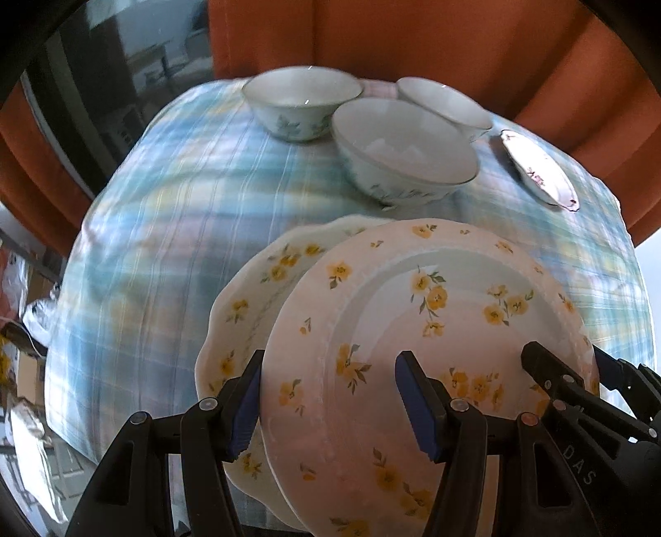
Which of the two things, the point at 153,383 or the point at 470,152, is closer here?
the point at 153,383

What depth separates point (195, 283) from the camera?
177 mm

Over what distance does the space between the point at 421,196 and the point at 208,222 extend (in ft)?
0.573

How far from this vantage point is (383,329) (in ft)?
0.413

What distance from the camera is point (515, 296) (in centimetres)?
12.7

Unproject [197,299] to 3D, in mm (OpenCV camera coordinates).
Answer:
(-103, 8, 173)

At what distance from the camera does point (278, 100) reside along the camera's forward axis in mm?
229

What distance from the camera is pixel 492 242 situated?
13.6 centimetres

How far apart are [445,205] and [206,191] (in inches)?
9.41

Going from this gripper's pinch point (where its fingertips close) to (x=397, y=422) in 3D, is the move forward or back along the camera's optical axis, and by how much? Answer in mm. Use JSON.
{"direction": "back", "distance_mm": 23}

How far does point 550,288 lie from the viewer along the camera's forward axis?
117mm

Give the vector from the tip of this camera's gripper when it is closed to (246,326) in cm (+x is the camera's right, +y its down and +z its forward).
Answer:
(-5.4, -1.1, 1.9)

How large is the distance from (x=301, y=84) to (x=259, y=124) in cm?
7.3

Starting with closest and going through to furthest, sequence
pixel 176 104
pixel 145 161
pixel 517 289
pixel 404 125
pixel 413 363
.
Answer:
pixel 413 363 < pixel 517 289 < pixel 404 125 < pixel 145 161 < pixel 176 104

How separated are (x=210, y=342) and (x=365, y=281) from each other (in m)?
0.092

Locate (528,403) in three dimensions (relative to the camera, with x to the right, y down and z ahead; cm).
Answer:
(11.7, 6.9, 10.7)

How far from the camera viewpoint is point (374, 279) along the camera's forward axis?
12.2 centimetres

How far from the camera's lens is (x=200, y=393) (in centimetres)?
11.9

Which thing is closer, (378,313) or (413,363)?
(413,363)

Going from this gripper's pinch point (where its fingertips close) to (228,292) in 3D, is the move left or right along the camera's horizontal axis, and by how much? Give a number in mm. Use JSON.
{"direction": "left", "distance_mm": 63}

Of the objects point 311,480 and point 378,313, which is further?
point 378,313

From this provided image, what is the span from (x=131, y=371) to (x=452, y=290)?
0.778ft

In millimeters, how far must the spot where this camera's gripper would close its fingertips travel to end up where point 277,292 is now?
58

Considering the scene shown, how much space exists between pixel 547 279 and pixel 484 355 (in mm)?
68

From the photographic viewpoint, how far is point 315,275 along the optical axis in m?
0.123

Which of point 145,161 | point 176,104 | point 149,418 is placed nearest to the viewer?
point 149,418

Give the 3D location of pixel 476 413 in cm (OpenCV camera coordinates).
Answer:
(4.6, 4.0, 6.5)
